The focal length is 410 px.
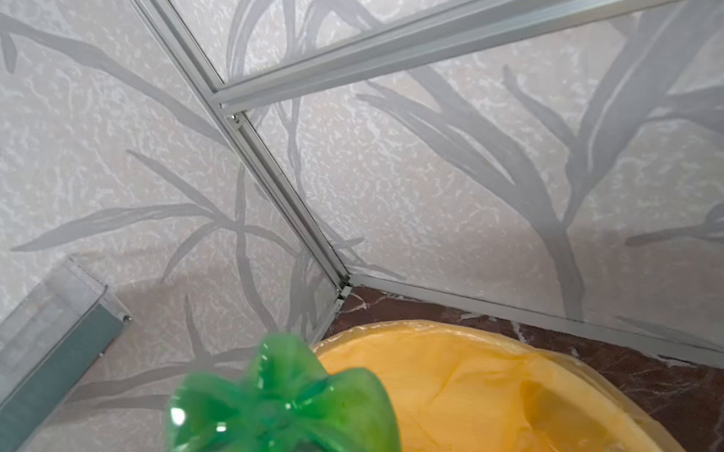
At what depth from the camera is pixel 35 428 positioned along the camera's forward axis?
35.1 cm

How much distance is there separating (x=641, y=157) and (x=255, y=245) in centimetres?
49.9

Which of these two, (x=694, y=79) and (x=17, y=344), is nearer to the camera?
(x=694, y=79)

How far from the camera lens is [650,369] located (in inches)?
20.12

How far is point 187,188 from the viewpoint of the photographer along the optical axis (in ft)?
1.921

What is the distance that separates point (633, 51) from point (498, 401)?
0.251 m

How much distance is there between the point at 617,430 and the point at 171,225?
0.542m

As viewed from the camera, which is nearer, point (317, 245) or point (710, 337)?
point (710, 337)

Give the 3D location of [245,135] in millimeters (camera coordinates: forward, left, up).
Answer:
(629, 183, 130)

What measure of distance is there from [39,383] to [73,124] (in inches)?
11.80

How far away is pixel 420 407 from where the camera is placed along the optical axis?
13.27 inches

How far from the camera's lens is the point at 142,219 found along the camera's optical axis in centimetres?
53.5

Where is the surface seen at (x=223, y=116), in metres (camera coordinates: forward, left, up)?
(0.584, 0.204, 0.148)

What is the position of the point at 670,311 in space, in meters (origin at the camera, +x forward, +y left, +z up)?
(0.512, -0.311, -0.089)

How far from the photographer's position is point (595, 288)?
540 mm

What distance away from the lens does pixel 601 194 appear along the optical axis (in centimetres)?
45.2

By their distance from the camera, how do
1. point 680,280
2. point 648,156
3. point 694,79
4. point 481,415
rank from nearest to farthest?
point 481,415 < point 694,79 < point 648,156 < point 680,280

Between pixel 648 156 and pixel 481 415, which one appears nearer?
pixel 481 415

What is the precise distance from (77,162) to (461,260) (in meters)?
0.535

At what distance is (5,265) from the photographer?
409 millimetres

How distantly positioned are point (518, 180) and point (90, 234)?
51.7cm

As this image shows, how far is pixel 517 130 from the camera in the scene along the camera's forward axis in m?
0.443

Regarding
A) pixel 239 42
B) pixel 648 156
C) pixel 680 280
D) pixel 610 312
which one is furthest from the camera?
pixel 610 312
